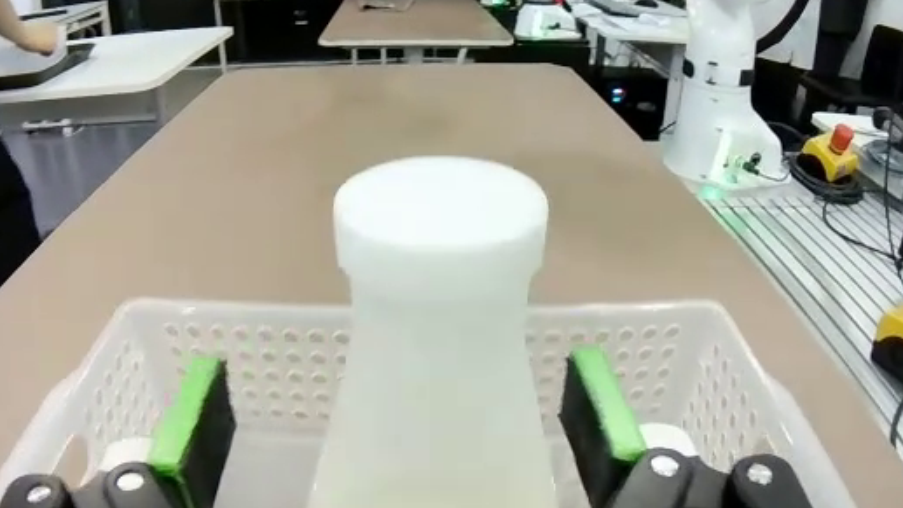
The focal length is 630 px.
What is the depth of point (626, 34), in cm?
188.5
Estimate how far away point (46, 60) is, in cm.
114.7
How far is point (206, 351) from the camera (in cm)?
28.1
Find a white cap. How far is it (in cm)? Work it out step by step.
Pixel: (430, 227)
Edge pixels: (336, 229), (545, 229)
Apparent span = 545 - 336 = 209 px
Physical span ≈ 4.5 cm
Depth = focal length × physical span / apparent span = 630 × 4.5 / 209 = 13.6 cm
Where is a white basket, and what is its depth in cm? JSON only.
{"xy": [683, 362], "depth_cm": 26.9}
